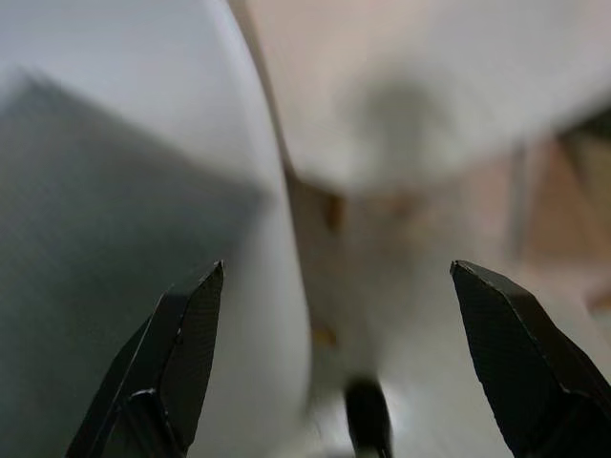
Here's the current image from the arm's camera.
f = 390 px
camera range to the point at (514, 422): 8.1 cm
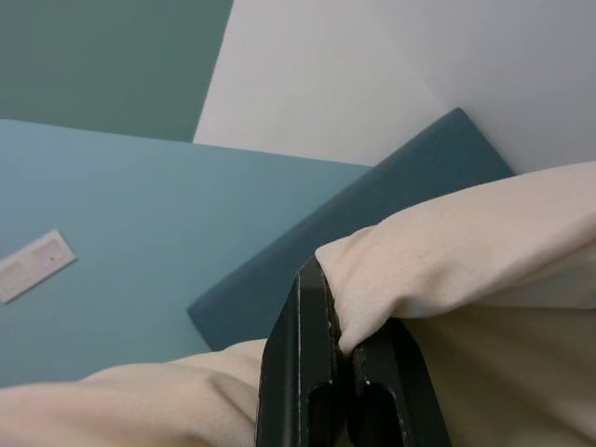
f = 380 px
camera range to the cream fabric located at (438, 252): 7.3 cm
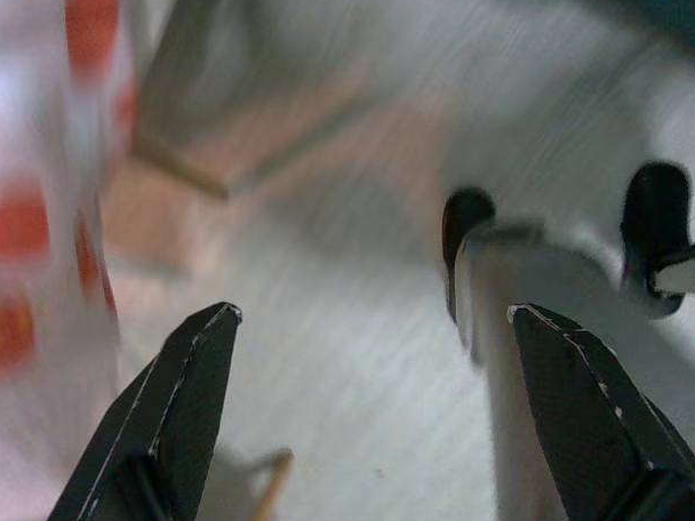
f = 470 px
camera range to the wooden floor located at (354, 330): 64.0 cm
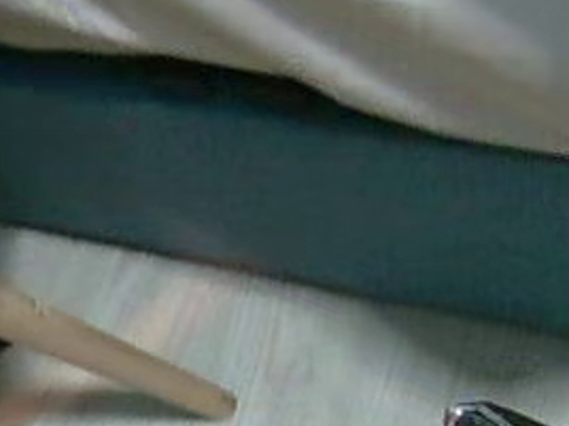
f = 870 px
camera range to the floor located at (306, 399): 62.1 cm
